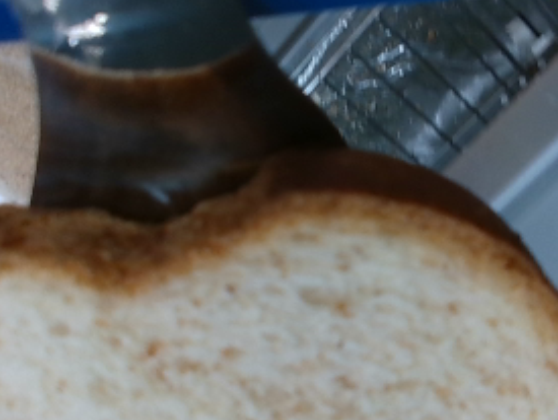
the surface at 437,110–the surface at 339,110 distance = 5.6cm
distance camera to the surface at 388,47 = 32.5cm
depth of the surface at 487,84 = 34.3cm
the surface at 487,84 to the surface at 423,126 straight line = 4.1cm
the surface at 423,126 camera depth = 35.1cm
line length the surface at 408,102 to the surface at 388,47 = 3.4cm
